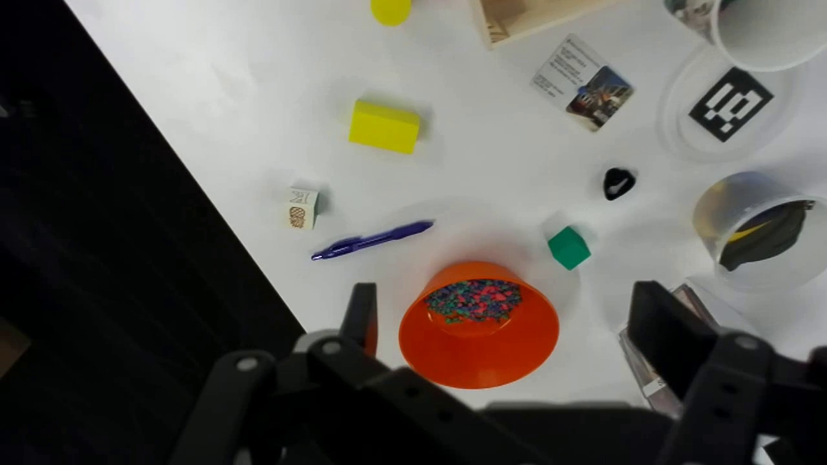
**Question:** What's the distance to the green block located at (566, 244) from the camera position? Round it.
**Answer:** 50 centimeters

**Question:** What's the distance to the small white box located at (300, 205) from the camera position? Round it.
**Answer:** 46 centimeters

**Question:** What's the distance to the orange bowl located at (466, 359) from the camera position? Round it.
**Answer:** 58 centimeters

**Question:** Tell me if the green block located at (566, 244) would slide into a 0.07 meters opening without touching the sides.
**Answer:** yes

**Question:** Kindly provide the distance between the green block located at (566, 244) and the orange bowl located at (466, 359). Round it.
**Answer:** 19 centimeters

